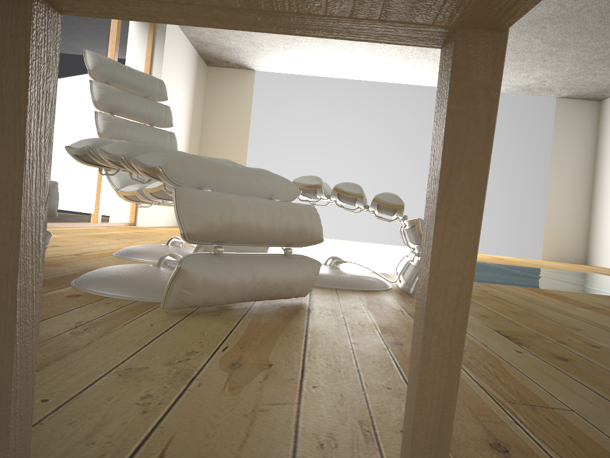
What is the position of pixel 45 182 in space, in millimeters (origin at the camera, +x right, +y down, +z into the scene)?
(-196, -23, 399)

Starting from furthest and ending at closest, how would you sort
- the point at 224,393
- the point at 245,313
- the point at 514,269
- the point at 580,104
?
the point at 580,104 > the point at 514,269 > the point at 245,313 > the point at 224,393

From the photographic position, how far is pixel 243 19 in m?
0.37

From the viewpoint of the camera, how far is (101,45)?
4.71 meters

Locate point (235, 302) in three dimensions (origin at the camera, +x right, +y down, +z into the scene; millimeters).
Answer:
(-179, 229, 1359)

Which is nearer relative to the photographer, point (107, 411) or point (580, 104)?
point (107, 411)

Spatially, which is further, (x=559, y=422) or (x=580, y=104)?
(x=580, y=104)

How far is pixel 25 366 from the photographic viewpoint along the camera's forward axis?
40cm

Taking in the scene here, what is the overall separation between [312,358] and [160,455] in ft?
1.52

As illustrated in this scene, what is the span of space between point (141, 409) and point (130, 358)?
0.22 metres

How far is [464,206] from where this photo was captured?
1.18 ft

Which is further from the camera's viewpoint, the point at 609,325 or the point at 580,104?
the point at 580,104

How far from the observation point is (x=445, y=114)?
358mm

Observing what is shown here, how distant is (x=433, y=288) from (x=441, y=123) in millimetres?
114

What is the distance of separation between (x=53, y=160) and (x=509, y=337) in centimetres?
374

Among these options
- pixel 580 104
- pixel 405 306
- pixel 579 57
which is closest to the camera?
pixel 405 306

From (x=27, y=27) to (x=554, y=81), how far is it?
7.88 meters

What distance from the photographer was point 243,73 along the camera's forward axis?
807 cm

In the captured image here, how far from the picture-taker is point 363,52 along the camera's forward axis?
6.75m

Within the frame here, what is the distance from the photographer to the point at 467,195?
1.18ft

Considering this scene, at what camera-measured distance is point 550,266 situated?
5860 mm

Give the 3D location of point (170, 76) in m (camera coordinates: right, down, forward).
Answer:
(-1.61, -1.63, 6.31)

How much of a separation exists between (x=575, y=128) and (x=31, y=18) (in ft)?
28.7
